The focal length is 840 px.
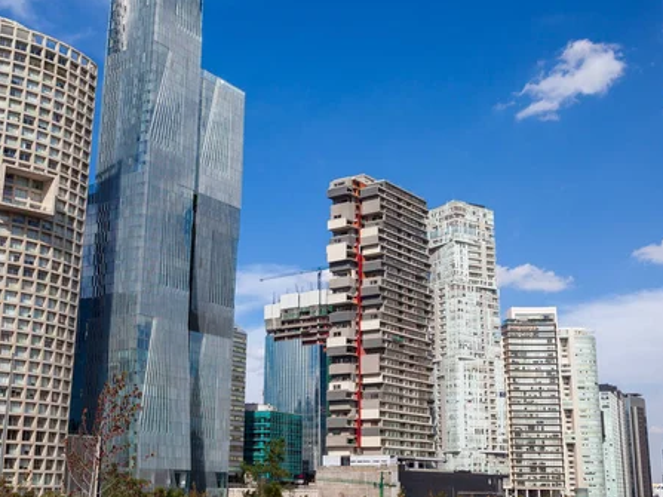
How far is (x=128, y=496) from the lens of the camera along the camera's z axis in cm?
5499

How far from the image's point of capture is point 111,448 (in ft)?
150

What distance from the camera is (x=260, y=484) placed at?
6100 cm

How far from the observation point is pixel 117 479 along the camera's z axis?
5245 cm

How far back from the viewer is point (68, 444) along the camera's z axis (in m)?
52.2

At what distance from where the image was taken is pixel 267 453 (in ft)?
215

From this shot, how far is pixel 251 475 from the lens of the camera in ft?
210

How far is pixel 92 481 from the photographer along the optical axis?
41.7 m
